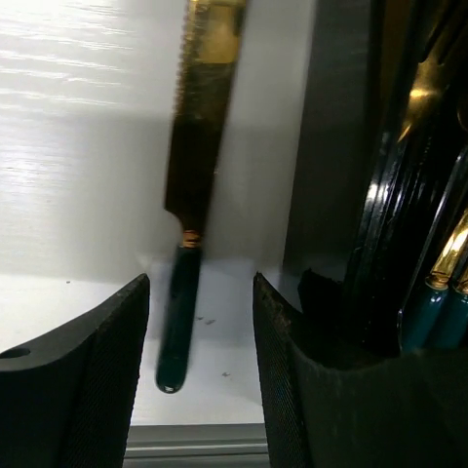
| the knife near (x=213, y=24) lateral offset from the fingertips (millimetres; use signs: + is left) | -5 |
| fingertip approach distance the knife near (x=213, y=24) (millimetres) | 28 |
